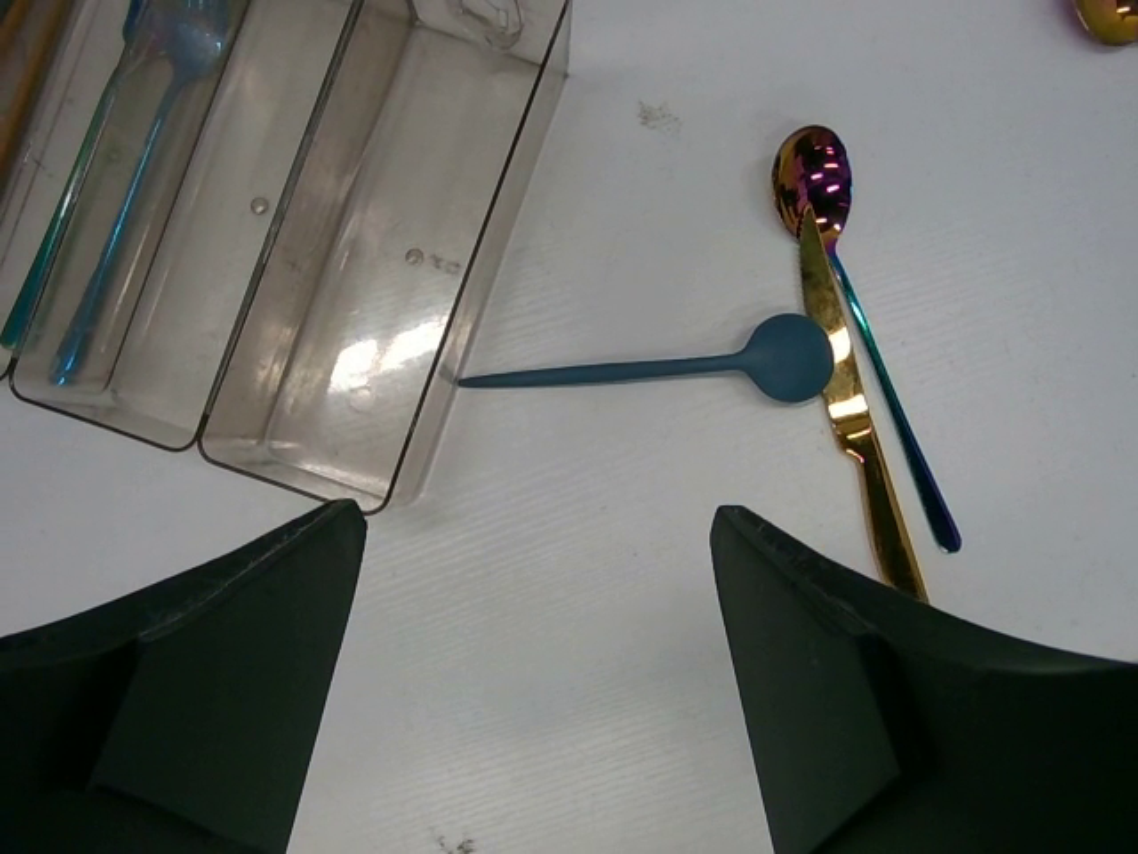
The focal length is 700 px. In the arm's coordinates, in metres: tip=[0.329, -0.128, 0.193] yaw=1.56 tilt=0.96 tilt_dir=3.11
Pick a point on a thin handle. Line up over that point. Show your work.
Thin handle: pixel (937, 515)
Spot straight below the gripper: (539, 505)
Error right in the image ≈ 0.187 m
Error up in the image ≈ -0.004 m
Image right, in the arm's axes = (cos(yaw), sin(yaw)) = (cos(1.56), sin(1.56)) = (0.011, 1.000)
Image up, in the arm's axes = (-sin(yaw), cos(yaw)) = (-1.000, 0.011)
Move = error right × image right + error up × image up = 0.187 × (0.011, 1.000) + (-0.004) × (-1.000, 0.011) = (0.006, 0.187) m
Target = tip + move = (0.329, -0.128) + (0.006, 0.187) = (0.335, 0.059) m
Length of the move = √(0.006² + 0.187²) = 0.187 m
Already lined up (within 0.02 m)? 0.187 ≥ 0.02, so no
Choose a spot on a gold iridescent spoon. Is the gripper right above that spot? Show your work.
Gold iridescent spoon: pixel (811, 177)
Spot straight below the gripper: (539, 505)
Error right in the image ≈ 0.119 m
Error up in the image ≈ 0.145 m
Image right, in the arm's axes = (cos(yaw), sin(yaw)) = (cos(1.56), sin(1.56)) = (0.011, 1.000)
Image up, in the arm's axes = (-sin(yaw), cos(yaw)) = (-1.000, 0.011)
Move = error right × image right + error up × image up = 0.119 × (0.011, 1.000) + 0.145 × (-1.000, 0.011) = (-0.144, 0.121) m
Target = tip + move = (0.329, -0.128) + (-0.144, 0.121) = (0.185, -0.007) m
Length of the move = √((-0.144)² + 0.121²) = 0.188 m
Lined up (within 0.02 m)? 0.188 ≥ 0.02, so no
